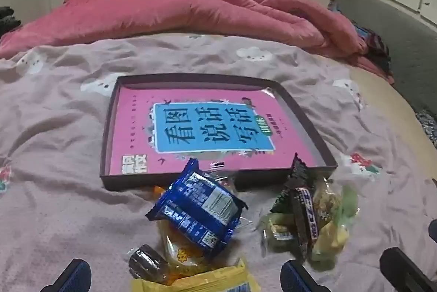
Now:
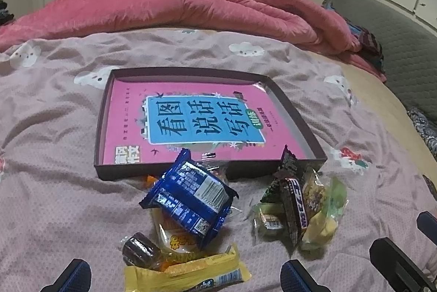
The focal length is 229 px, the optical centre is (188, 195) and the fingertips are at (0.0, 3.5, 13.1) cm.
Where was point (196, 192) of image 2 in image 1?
[204, 204]
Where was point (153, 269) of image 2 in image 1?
[160, 283]
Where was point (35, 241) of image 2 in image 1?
[40, 252]
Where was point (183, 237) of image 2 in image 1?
[191, 249]
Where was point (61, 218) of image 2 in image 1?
[66, 229]
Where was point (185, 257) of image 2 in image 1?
[193, 270]
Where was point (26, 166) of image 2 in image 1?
[32, 175]
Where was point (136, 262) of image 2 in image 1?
[143, 275]
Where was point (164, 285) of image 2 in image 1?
out of view
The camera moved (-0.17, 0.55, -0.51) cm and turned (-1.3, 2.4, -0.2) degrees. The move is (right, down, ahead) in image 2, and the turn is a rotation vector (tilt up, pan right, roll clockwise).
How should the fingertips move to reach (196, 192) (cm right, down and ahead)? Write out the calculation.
In image 1: (204, 204)
Lens distortion: small
Corrected for the turn = (204, 204) rotated by (1.3, -2.4, 0.2) degrees = (194, 199)
Parallax in y = 199 - 192 = 7 px, too small to triangulate
Depth by eye ≈ 19.3 cm
Right of the camera = (x - centre x) · depth / focal length = (196 - 188) · 19.3 / 229 = 0.7 cm
Down from the camera = (y - centre y) · depth / focal length = (192 - 195) · 19.3 / 229 = -0.3 cm
From the fingertips = (right, down, depth) - fingertips = (0.7, -0.3, 19.3) - (0.0, 3.5, 13.1) = (0.7, -3.8, 6.2) cm
Between the fingers? no
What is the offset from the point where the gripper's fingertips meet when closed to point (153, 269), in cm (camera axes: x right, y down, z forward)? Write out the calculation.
In image 1: (160, 283)
Lens distortion: small
Corrected for the turn = (160, 283) rotated by (1.3, -2.4, 0.2) degrees = (150, 277)
Parallax in y = 277 - 269 = 8 px, too small to triangulate
Depth by eye ≈ 18.9 cm
Right of the camera ≈ -3.0 cm
Down from the camera ≈ 6.4 cm
From the fingertips = (right, down, depth) - fingertips = (-3.0, 6.4, 18.9) - (0.0, 3.5, 13.1) = (-3.0, 2.9, 5.8) cm
Between the fingers? no
